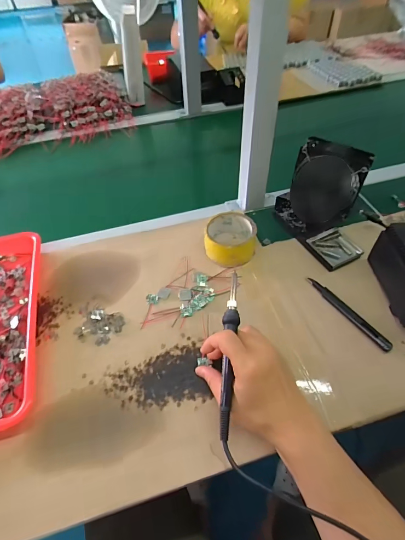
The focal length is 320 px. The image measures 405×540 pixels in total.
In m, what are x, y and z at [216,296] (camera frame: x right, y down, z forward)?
(0.022, 0.041, 0.503)

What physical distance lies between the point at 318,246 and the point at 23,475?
52.3cm

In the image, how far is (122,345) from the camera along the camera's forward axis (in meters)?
0.453

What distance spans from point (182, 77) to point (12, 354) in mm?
803

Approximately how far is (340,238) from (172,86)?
835 millimetres

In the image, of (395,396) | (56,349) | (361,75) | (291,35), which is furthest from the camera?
(291,35)

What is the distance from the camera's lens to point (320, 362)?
421 millimetres

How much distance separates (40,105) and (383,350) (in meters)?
1.026

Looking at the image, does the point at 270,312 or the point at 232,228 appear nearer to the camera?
the point at 270,312

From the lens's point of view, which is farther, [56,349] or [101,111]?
[101,111]

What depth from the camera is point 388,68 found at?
1.065 meters

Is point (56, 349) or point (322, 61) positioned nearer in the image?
point (56, 349)

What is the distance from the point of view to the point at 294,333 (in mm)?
455

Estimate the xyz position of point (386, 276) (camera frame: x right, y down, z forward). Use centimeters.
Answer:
(28.0, 1.0, 48.1)

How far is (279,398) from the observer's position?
1.124 feet

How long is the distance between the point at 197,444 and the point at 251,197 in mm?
428

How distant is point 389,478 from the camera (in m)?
0.526

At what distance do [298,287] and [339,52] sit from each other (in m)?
1.156

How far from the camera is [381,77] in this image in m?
1.028

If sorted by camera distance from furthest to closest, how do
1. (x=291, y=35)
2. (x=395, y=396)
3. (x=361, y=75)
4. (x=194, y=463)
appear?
(x=291, y=35) → (x=361, y=75) → (x=395, y=396) → (x=194, y=463)

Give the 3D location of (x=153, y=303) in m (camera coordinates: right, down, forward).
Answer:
(-0.077, 0.053, 0.495)

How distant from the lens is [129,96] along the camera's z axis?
0.945 meters

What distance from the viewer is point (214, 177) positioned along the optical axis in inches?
37.48
